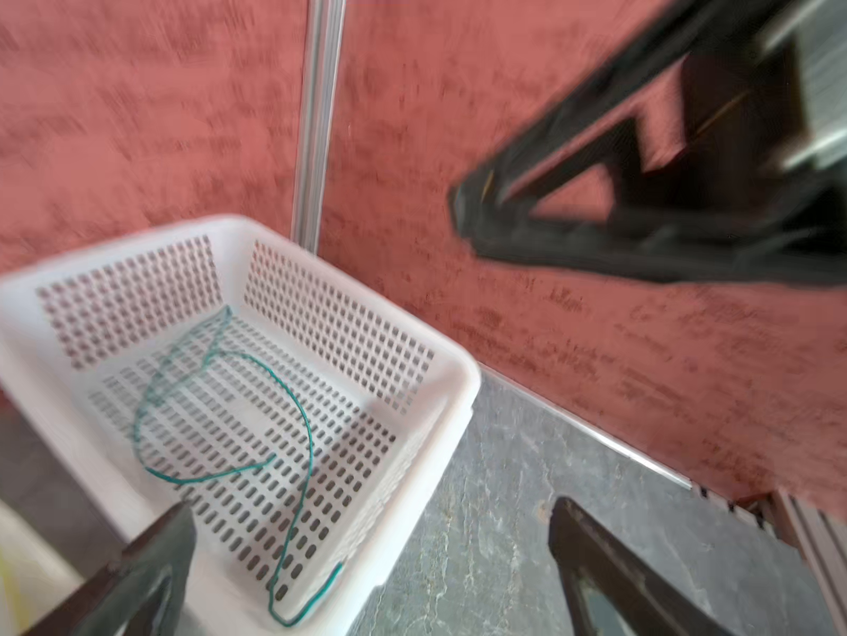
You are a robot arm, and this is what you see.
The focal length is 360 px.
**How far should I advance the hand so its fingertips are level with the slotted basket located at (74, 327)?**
Around 8.7 inches

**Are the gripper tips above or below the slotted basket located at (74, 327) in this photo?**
Below

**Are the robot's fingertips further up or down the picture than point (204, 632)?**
Up

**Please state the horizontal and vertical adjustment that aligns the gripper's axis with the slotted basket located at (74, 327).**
Left by 10.6 inches and down by 2.6 inches

